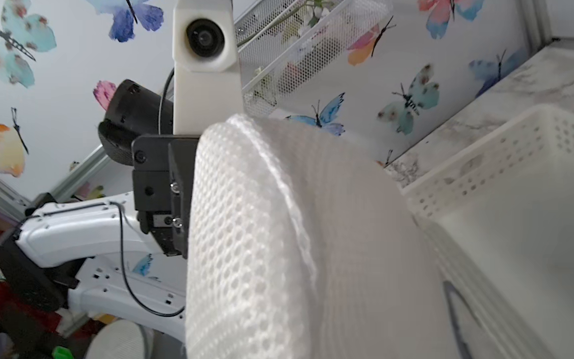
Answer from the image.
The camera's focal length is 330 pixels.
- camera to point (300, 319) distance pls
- 76 mm
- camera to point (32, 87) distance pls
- 577 mm
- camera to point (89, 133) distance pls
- 628 mm
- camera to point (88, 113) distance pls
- 617 mm
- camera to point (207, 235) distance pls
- 98 mm
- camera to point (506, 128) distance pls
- 518 mm
